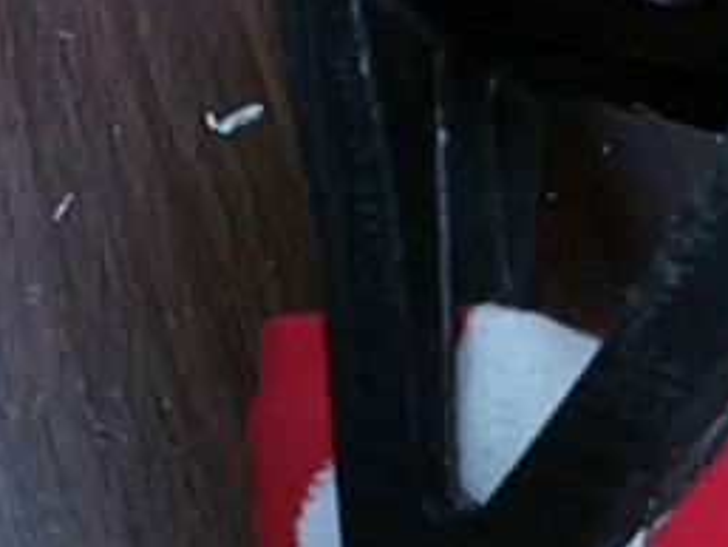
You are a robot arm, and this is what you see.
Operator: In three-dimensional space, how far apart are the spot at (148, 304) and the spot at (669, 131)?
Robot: 8.5 centimeters
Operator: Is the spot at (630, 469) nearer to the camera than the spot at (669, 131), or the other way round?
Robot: the spot at (630, 469)
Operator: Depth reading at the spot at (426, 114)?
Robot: 8.4 centimeters
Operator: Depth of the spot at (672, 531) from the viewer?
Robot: 11.7 centimeters
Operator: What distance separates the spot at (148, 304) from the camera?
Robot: 11.4 centimeters
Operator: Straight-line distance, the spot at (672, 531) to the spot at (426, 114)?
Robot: 6.7 centimeters
